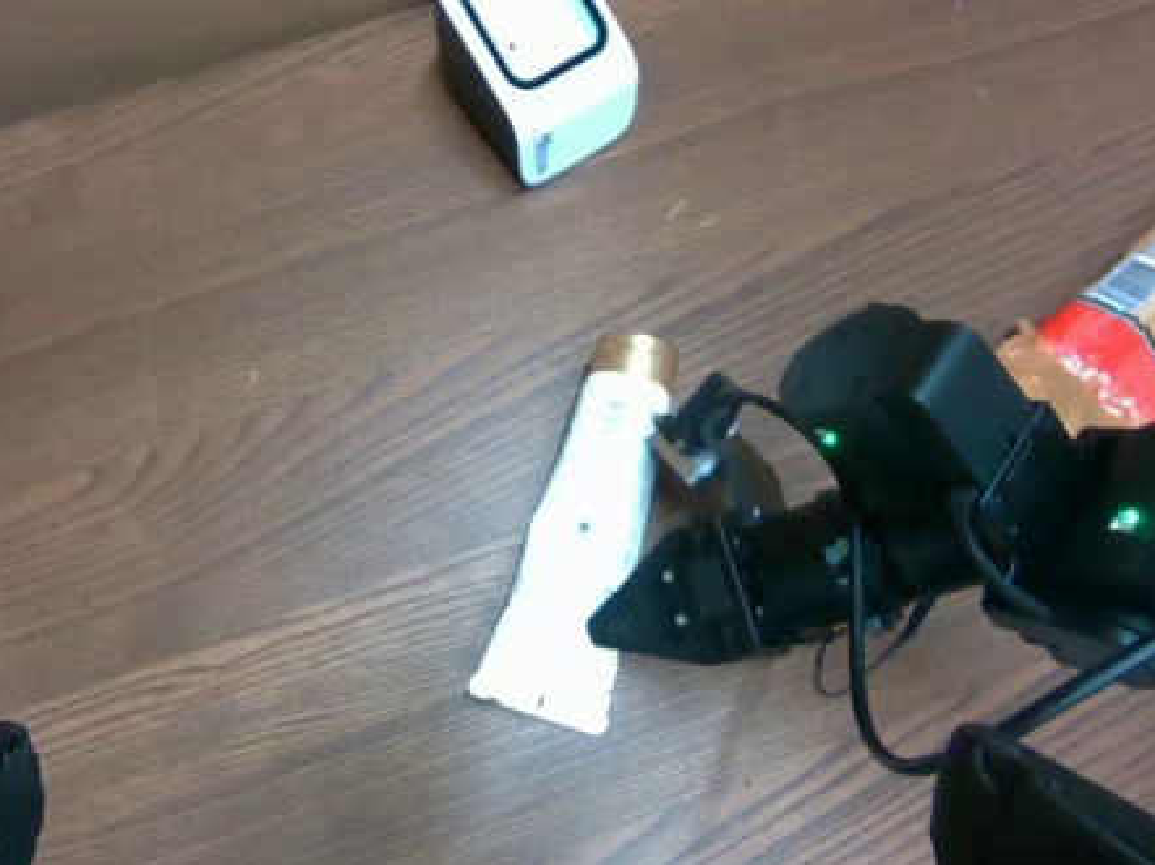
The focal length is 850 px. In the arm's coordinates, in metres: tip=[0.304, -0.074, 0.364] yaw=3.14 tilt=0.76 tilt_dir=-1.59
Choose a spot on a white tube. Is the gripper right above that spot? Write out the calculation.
White tube: at (550, 675)
Where the gripper would land: (460, 745)
Error right in the picture ≈ 0.047 m
Error up in the picture ≈ 0.036 m
Picture right, in the arm's axes = (cos(yaw), sin(yaw)) = (cos(3.14), sin(3.14)) = (-1.000, 0.002)
Picture up, in the arm's axes = (-sin(yaw), cos(yaw)) = (-0.002, -1.000)
Move = error right × picture right + error up × picture up = 0.047 × (-1.000, 0.002) + 0.036 × (-0.002, -1.000) = (-0.047, -0.036) m
Target = tip + move = (0.304, -0.074) + (-0.047, -0.036) = (0.257, -0.110) m
Length of the move = √((-0.047)² + (-0.036)²) = 0.059 m
Lined up (within 0.02 m)? 0.059 ≥ 0.02, so no
